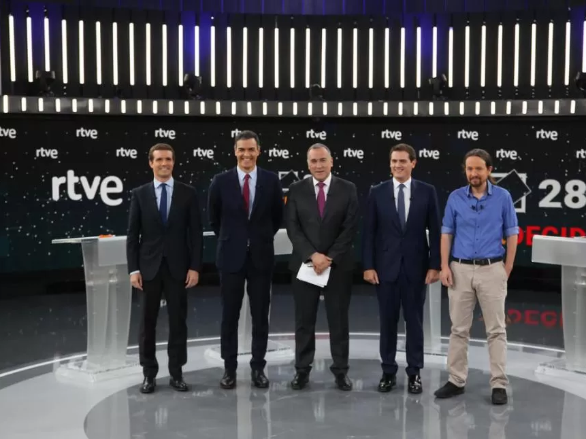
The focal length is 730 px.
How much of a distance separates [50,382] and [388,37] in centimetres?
593

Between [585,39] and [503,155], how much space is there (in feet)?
5.26

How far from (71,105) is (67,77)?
59cm

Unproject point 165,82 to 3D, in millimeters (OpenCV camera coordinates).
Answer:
(-1551, -1672, 8884)

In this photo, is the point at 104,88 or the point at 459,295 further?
the point at 104,88

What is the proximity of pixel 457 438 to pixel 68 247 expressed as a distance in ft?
20.7

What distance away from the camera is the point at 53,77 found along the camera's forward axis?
8325 millimetres

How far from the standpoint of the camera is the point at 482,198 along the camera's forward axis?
4.34 metres

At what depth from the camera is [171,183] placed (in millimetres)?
4649

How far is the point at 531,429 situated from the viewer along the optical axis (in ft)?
12.7

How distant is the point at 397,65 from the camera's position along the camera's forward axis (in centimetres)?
893

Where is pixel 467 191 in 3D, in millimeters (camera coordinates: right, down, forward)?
(1058, -167, 4379)

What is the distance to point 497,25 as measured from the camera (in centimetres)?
871

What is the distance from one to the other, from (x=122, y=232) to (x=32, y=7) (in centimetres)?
282

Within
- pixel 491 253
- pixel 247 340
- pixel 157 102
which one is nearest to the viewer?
pixel 491 253

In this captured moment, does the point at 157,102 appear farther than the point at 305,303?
Yes

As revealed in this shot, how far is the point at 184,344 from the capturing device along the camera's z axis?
4.69 meters

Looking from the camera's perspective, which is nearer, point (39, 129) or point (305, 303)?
point (305, 303)

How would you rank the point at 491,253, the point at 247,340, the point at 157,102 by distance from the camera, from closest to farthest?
the point at 491,253, the point at 247,340, the point at 157,102

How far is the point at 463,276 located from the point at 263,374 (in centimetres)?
143

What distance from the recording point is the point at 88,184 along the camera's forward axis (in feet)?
28.9

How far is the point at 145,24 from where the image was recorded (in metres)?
8.83

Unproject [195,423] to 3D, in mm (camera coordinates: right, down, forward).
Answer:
(-532, 1118, 3981)
